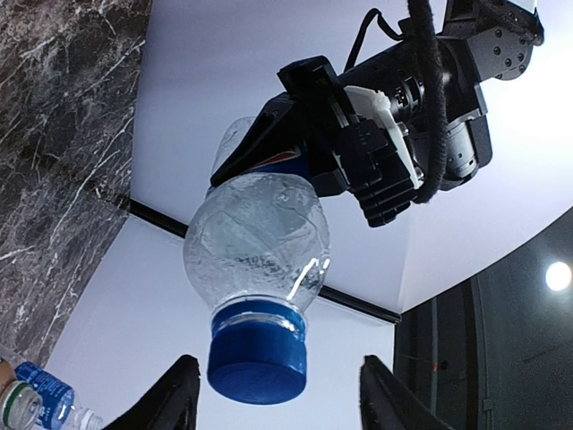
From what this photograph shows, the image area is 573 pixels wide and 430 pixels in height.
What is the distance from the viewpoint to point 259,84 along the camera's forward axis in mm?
490

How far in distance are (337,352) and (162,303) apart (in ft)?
1.691

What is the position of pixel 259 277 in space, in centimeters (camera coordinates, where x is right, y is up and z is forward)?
(-0.6, -2.0, 10.0)

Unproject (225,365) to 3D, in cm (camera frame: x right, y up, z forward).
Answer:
(-1.4, -4.0, 7.4)

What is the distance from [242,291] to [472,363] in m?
3.136

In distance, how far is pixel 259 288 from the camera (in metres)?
0.097

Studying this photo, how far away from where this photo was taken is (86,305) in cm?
63.3

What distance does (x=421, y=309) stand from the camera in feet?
9.749

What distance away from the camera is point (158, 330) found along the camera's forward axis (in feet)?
2.251

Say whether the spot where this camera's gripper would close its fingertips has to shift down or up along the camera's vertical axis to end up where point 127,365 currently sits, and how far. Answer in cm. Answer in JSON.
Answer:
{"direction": "down", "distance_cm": 30.0}

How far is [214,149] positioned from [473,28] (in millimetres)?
531

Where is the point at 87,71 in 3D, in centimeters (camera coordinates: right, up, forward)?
(-24.3, 18.4, 30.8)

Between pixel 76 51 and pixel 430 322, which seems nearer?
pixel 76 51

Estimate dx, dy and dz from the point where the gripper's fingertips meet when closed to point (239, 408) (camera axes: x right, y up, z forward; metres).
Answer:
(-0.096, -0.423, 0.555)

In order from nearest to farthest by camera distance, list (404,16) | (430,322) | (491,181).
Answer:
(404,16) → (491,181) → (430,322)

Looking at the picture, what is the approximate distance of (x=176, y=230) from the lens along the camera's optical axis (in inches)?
33.13

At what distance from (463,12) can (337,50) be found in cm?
26.3

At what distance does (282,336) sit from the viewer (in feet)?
0.267

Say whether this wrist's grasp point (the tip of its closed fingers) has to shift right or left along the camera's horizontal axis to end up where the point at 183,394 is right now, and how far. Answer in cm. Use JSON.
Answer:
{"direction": "left", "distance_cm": 2.8}

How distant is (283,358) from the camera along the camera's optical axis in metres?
0.076

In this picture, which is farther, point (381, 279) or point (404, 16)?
point (381, 279)

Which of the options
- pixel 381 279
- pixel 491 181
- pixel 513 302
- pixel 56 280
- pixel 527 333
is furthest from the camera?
pixel 513 302

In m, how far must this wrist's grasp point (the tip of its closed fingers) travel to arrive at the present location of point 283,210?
0.062

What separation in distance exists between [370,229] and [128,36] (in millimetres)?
624

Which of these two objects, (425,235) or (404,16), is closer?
(404,16)

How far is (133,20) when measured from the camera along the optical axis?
34.1cm

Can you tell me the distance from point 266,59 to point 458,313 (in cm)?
327.2
